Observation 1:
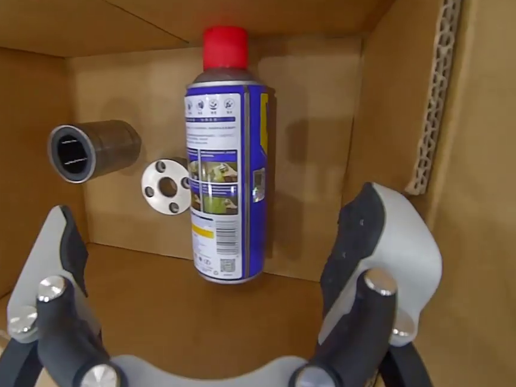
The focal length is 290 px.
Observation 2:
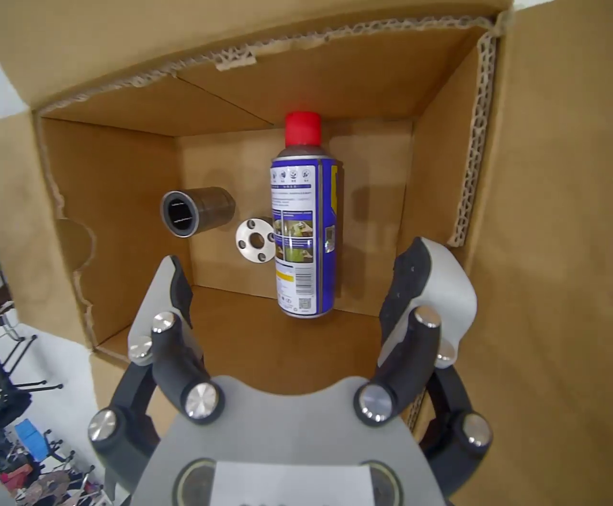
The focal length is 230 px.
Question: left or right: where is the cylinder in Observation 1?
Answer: left

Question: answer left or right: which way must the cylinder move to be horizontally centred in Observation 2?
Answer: right

